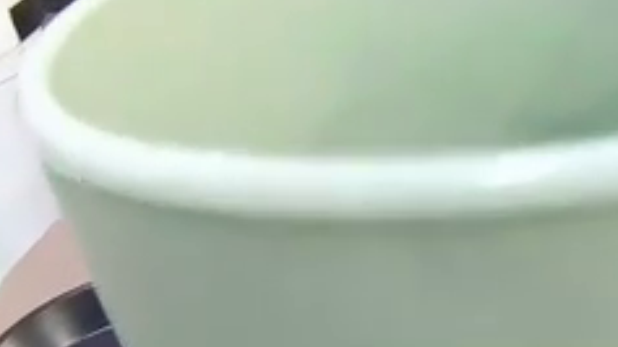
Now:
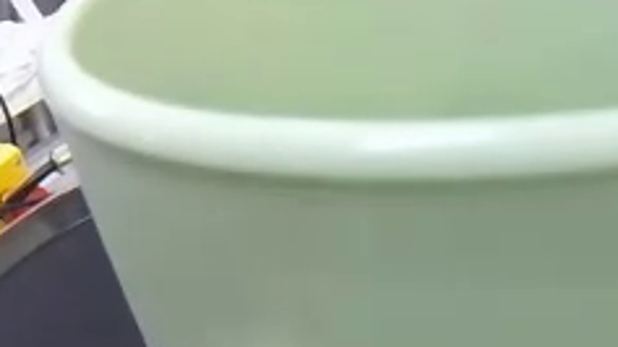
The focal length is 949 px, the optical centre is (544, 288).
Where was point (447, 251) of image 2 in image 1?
moved
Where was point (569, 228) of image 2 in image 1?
moved
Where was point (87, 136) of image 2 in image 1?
on the gripper
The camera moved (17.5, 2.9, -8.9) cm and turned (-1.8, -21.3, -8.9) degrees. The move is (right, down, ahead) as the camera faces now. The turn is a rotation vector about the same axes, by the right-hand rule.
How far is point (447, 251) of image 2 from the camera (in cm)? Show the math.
Match in image 1: it moved, so can't triangulate
Depth by eye: about 5.3 cm
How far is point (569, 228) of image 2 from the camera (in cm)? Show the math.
Match in image 1: it moved, so can't triangulate
Depth by eye: about 5.2 cm
